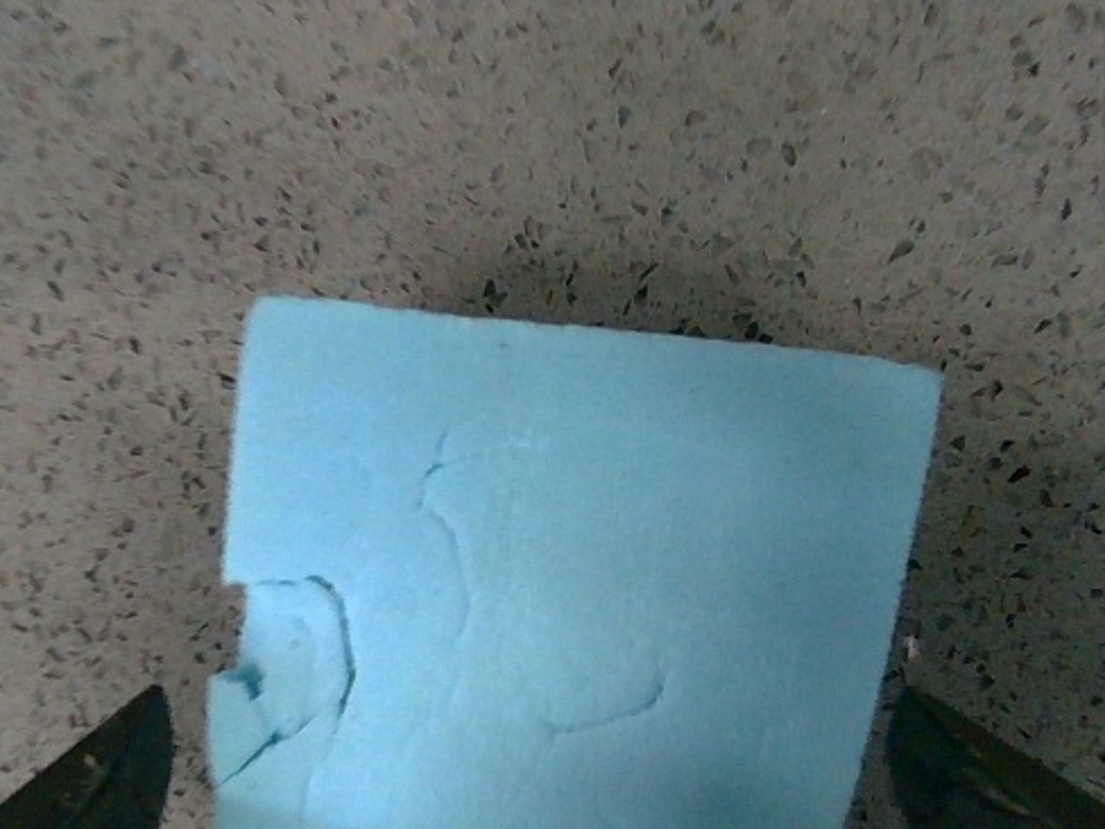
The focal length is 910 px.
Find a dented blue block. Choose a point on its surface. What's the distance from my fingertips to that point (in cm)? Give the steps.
Where the fingertips would meet: pixel (509, 712), depth ≈ 10.0 cm
Dented blue block: pixel (569, 576), depth ≈ 7.8 cm
Ahead = object depth - fingertip depth = 7.8 - 10.0 = -2.2 cm
Right of the fingertips ≈ 0.3 cm
Down from the fingertips ≈ -1.7 cm
Total distance = √(ahead² + right² + down²) = √((-2.2)² + 0.3² + (-1.7)²) = 2.8 cm
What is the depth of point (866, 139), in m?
0.124
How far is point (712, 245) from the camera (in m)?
0.128
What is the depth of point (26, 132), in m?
0.143
